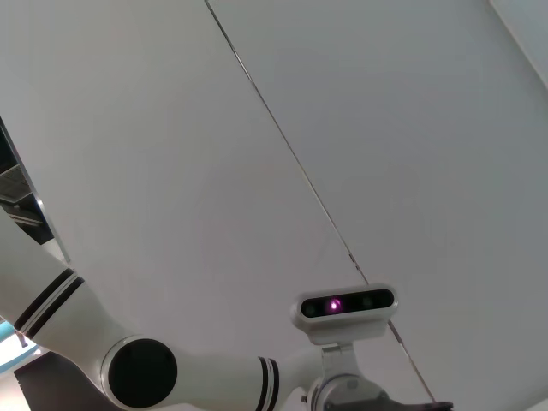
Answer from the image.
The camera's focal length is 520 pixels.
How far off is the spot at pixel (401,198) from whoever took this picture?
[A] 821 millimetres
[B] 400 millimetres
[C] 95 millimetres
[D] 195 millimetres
A
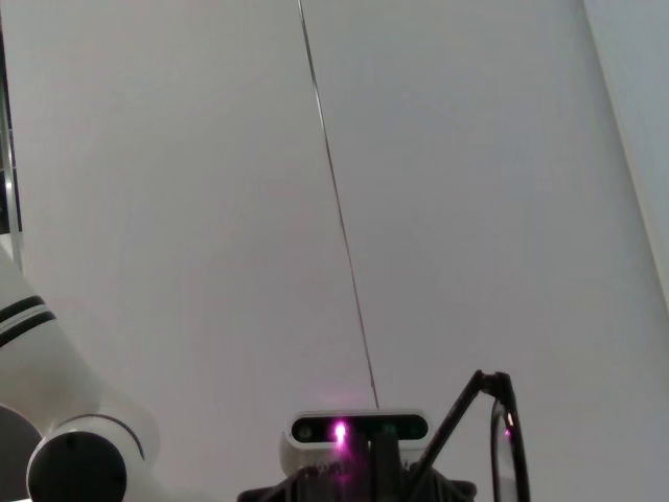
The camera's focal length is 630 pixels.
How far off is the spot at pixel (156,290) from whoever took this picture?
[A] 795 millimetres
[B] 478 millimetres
A
